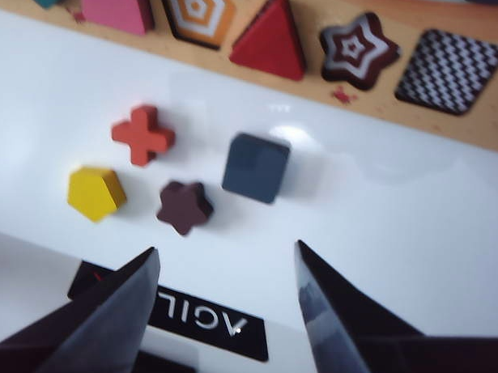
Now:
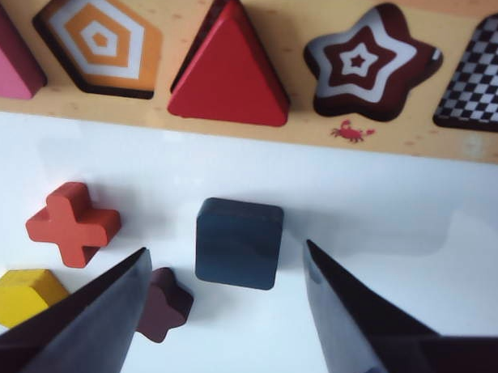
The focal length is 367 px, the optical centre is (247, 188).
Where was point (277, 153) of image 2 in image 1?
[292, 105]
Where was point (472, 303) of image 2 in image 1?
[411, 243]
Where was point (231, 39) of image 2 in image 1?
[277, 18]
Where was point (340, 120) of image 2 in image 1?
[336, 85]
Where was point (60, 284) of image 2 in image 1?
[119, 185]
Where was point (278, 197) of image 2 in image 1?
[288, 138]
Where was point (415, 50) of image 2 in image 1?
[387, 46]
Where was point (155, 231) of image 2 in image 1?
[197, 152]
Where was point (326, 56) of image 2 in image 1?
[333, 40]
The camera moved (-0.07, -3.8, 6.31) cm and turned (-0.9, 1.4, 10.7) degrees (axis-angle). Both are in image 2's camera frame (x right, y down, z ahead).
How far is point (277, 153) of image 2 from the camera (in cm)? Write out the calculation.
Same point in image 1: (292, 105)
Lens distortion: small
Without the rotation = (292, 105) rotated by (0.9, -1.4, -10.7) degrees = (266, 93)
Parallax in y = 93 - 153 = -60 px
Pixels from centre = 93 - 188 = -95 px
Depth = (focal length × move down - pixels from centre × move ahead) / parallax = (367 × (-3.8) - (-95) × 6.31) / (-60) = (-1394.6 - (-599.45)) / (-60) = -795.15 / (-60) = 13.3 cm
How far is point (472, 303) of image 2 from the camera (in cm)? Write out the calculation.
Same point in image 1: (411, 243)
Lens distortion: small
Without the rotation = (411, 243) rotated by (0.9, -1.4, -10.7) degrees = (407, 206)
Parallax in y = 206 - 303 = -97 px
Pixels from centre = 206 - 188 = 18 px
Depth = (focal length × move down - pixels from centre × move ahead) / parallax = (367 × (-3.8) - 18 × 6.31) / (-97) = (-1394.6 - 113.58) / (-97) = -1508.18 / (-97) = 15.5 cm
